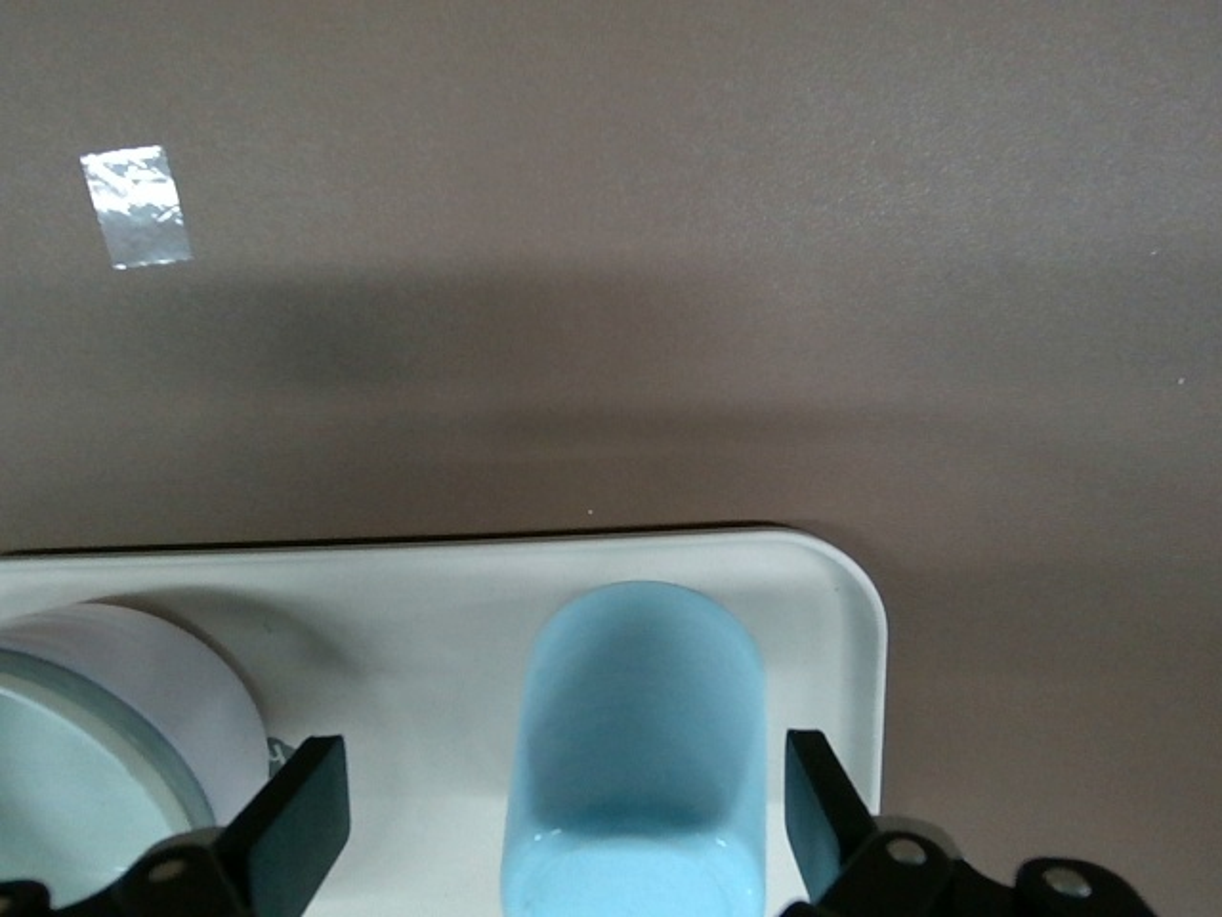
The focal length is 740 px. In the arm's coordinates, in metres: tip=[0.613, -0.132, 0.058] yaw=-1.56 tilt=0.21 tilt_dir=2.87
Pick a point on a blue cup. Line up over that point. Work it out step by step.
Blue cup: pixel (642, 759)
Spot straight below the gripper: (570, 746)
Offset right in the picture ≈ 0.016 m
Offset up in the picture ≈ 0.004 m
Picture right, in the arm's axes = (cos(yaw), sin(yaw)) = (cos(-1.56), sin(-1.56)) = (0.011, -1.000)
Picture up, in the arm's axes = (-sin(yaw), cos(yaw)) = (1.000, 0.011)
Move = offset right * picture right + offset up * picture up = 0.016 * (0.011, -1.000) + 0.004 * (1.000, 0.011) = (0.004, -0.016) m
New position = tip + move = (0.613, -0.132) + (0.004, -0.016) = (0.617, -0.148) m
Distance to move = sqrt(0.004^2 + (-0.016)^2) = 0.016 m
Lined up to begin with (within 0.02 m)? 0.016 < 0.02, so yes
